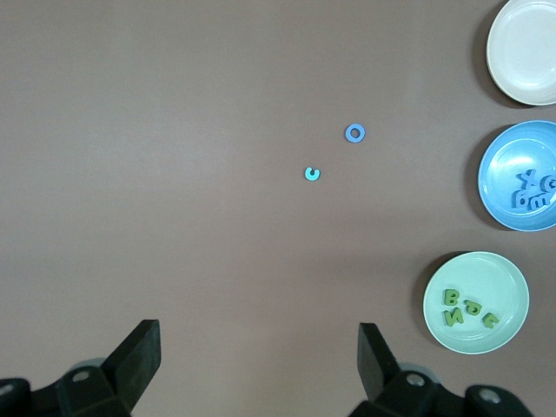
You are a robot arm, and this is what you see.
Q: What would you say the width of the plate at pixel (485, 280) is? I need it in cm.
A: 19.9
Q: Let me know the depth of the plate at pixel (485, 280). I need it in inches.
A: 25.0
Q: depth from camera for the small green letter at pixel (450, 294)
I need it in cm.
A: 63.3
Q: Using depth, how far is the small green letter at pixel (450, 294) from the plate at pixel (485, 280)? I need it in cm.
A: 7.3
